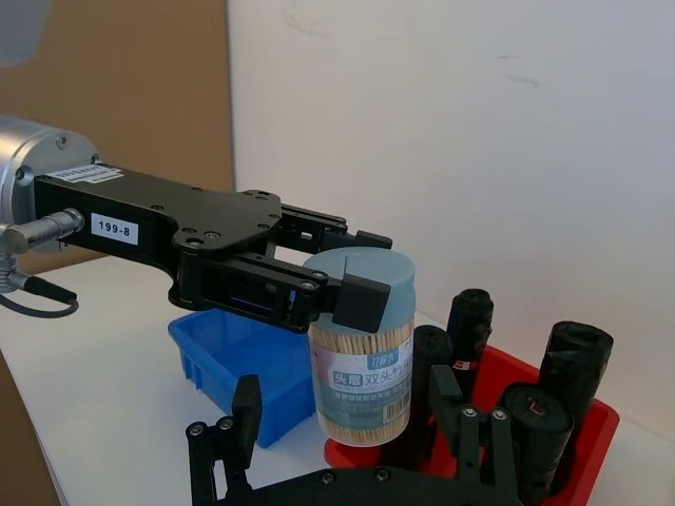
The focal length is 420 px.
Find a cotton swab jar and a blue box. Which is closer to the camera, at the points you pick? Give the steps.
Cotton swab jar: at (362, 371), depth ~ 17.0 cm
Blue box: at (226, 347), depth ~ 54.0 cm
Depths: 17.0 < 54.0
Closer to the camera: cotton swab jar
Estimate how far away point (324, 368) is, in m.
0.18
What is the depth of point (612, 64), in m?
0.40
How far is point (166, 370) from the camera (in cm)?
51.0
